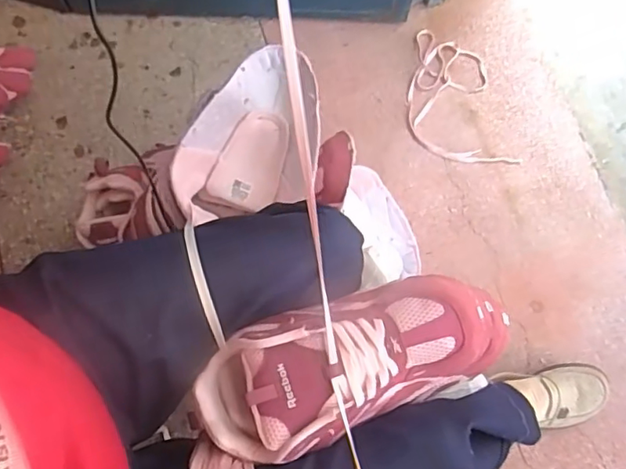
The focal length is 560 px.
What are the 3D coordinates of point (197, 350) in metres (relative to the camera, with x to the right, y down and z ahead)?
(-0.097, 0.098, 0.472)

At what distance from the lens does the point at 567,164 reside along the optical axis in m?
1.064

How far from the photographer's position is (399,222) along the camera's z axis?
2.975ft

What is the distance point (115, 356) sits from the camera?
1.511 feet

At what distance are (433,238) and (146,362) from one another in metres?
0.628

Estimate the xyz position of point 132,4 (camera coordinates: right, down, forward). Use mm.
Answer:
(-343, -438, 1064)

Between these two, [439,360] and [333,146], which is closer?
[439,360]

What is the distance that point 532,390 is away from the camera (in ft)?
2.667

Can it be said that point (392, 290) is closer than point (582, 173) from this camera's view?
Yes

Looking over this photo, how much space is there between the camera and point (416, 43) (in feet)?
3.624

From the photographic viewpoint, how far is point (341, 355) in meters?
0.447

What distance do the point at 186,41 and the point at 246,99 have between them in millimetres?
478

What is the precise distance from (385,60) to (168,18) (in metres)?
0.430

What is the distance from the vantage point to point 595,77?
1.176m

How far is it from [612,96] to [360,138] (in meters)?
0.564

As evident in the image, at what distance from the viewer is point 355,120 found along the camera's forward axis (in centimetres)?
104.1

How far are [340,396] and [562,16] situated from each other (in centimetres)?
111.4

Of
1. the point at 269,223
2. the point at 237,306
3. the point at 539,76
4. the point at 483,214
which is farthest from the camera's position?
the point at 539,76

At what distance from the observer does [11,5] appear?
3.609ft

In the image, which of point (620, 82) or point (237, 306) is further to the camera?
point (620, 82)

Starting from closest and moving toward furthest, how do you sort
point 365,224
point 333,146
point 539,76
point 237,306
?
point 237,306 → point 333,146 → point 365,224 → point 539,76

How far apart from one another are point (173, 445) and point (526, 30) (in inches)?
42.35

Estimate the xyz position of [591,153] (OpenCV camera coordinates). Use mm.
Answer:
(545, -159, 1096)
